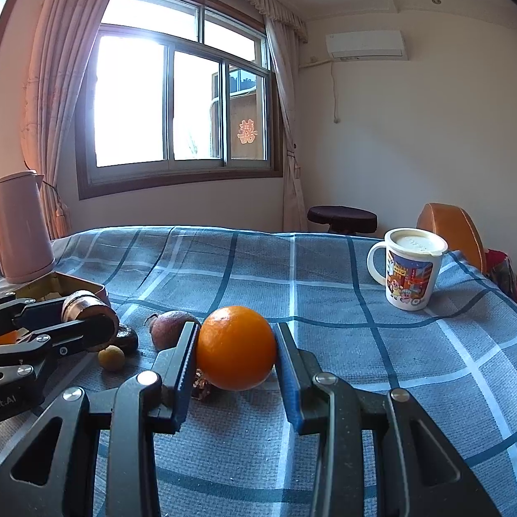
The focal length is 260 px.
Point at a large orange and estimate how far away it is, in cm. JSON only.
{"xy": [235, 351], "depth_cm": 9.6}
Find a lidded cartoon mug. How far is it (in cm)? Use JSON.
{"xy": [412, 274], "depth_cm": 27.5}
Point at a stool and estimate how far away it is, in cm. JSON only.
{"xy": [342, 218], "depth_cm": 184.2}
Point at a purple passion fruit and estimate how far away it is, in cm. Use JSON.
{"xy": [173, 328], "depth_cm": 22.2}
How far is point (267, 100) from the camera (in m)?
2.01
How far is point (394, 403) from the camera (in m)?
0.06
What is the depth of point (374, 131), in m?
1.87
